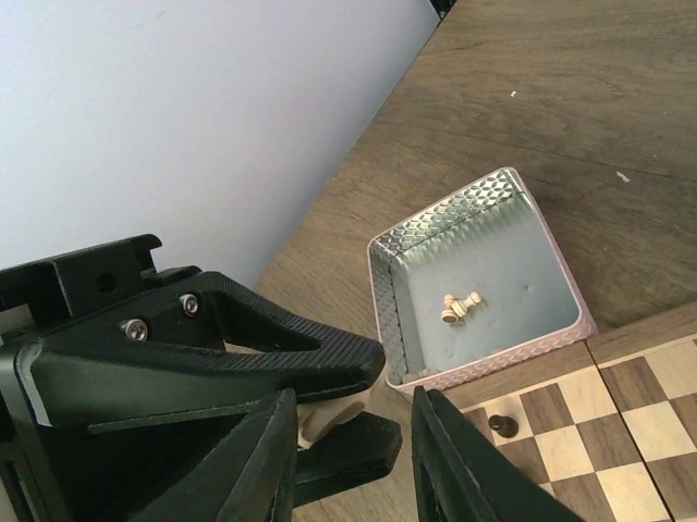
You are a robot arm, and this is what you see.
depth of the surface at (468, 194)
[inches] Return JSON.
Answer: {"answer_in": 16.8}
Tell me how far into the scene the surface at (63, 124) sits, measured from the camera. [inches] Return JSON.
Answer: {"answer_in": 19.9}
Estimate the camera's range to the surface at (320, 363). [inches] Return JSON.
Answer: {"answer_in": 3.9}
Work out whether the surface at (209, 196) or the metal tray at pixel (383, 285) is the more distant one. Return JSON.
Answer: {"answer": "surface at (209, 196)"}
